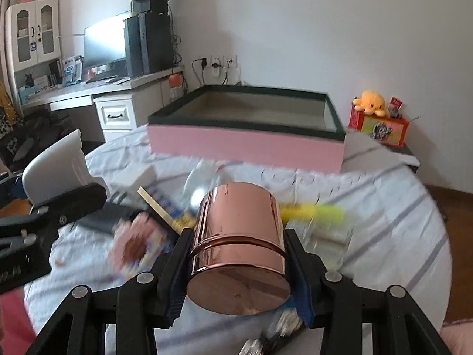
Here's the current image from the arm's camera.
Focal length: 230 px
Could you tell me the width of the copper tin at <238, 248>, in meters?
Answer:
0.038
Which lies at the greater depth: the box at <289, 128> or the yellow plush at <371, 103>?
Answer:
yellow plush
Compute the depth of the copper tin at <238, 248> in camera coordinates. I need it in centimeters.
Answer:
8.4
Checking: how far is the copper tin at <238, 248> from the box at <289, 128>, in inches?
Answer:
8.4
